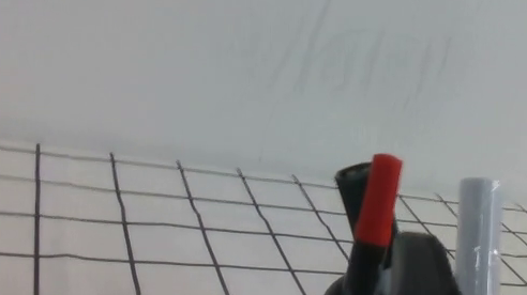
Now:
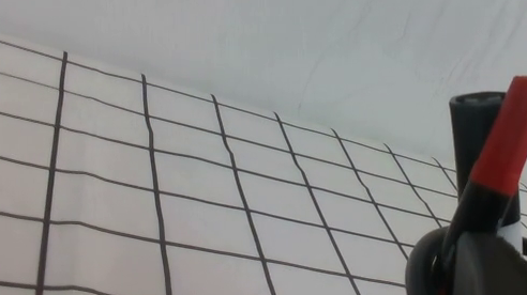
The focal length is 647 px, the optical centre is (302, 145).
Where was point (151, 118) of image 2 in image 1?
[122, 193]
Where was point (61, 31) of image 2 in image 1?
[32, 125]
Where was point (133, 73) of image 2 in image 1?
[102, 153]
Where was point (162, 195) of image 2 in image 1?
[137, 264]
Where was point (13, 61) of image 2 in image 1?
out of view
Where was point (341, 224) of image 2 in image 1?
[304, 265]
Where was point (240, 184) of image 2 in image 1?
[208, 242]
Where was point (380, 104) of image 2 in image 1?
[333, 147]
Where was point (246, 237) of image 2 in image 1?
[217, 291]
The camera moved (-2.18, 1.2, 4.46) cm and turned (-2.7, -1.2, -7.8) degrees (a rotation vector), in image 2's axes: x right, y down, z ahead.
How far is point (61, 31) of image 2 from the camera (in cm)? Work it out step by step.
In image 1: (32, 125)
Lens distortion: small
Corrected for the turn = (32, 125) rotated by (2.7, 1.2, 7.8) degrees = (54, 59)
Disparity in y = 59 - 31 = 28 px
Pixels from centre = 59 - 145 = -86 px
Depth = (focal length * move down - pixels from centre * move ahead) / disparity = (647 * 1.2 - (-86) * 4.46) / 28 = (776.4 - (-383.56)) / 28 = 1159.96 / 28 = 41.4 cm
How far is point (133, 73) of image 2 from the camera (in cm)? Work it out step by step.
In image 1: (102, 153)
Lens distortion: small
Corrected for the turn = (102, 153) rotated by (2.7, 1.2, 7.8) degrees = (119, 96)
Disparity in y = 96 - 73 = 23 px
Pixels from centre = 96 - 145 = -49 px
Depth = (focal length * move down - pixels from centre * move ahead) / disparity = (647 * 1.2 - (-49) * 4.46) / 23 = (776.4 - (-218.54)) / 23 = 994.94 / 23 = 43.3 cm
